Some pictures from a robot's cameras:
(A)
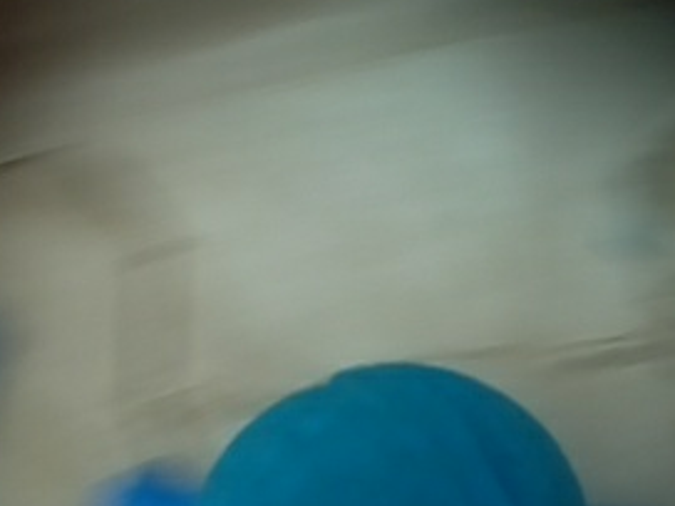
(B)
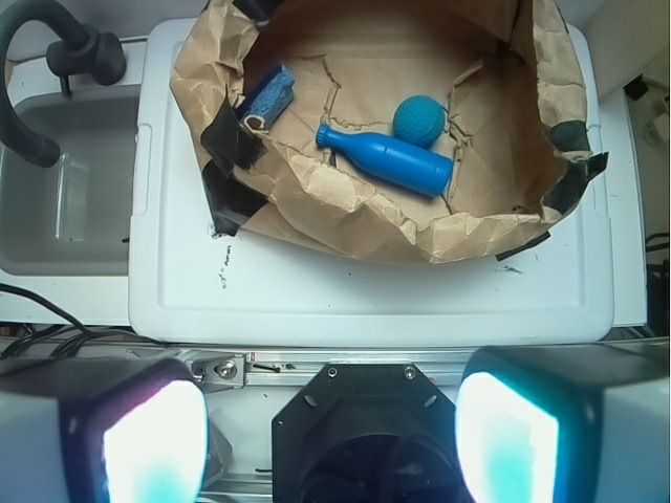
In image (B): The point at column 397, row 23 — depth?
30.1 cm
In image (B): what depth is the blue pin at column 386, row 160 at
27.2 cm
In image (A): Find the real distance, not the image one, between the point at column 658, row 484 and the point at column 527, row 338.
4.0 cm
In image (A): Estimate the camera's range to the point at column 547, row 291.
16.7 cm
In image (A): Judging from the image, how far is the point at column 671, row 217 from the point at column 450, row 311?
4.9 cm
